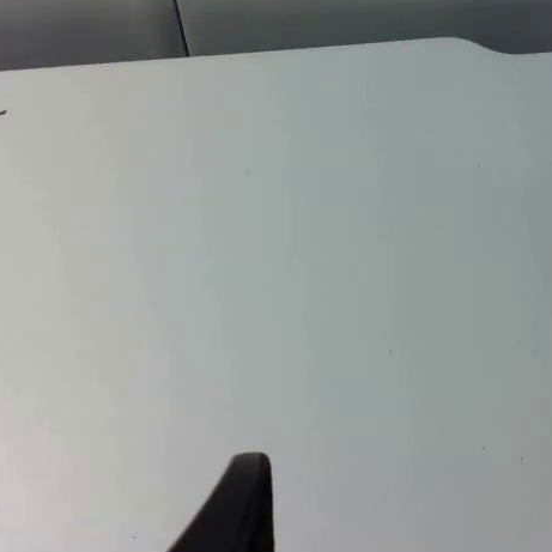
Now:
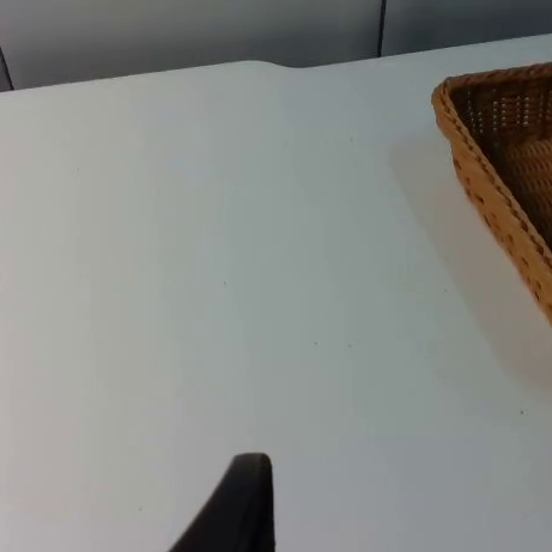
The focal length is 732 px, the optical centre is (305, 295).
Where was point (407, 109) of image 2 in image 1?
out of view
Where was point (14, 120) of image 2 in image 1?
[188, 102]
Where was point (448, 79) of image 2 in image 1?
out of view
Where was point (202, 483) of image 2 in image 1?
out of view
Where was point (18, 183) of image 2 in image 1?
[188, 190]
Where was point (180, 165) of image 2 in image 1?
[357, 186]
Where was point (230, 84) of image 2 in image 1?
[423, 74]
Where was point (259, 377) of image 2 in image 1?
[418, 489]
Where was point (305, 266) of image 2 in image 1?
[484, 346]
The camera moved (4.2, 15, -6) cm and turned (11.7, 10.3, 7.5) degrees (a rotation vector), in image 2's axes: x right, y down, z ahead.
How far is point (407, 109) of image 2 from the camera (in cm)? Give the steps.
Match in image 1: out of view, so can't triangulate
Depth ≈ 70.8 cm
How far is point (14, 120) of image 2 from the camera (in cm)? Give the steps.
Match in image 1: (188, 102)
Lens distortion: small
With the camera's turn undone = (188, 102) rotated by (-11.7, -10.3, -7.5) degrees = (38, 276)
Parallax in y = 276 - 120 = 156 px
Pixels from centre = 276 - 295 = -19 px
Depth = (focal length · move down - pixels from centre · move ahead) / parallax = (732 · 15 - (-19) · (-6)) / 156 = (10980 - 114) / 156 = 10866 / 156 = 69.7 cm
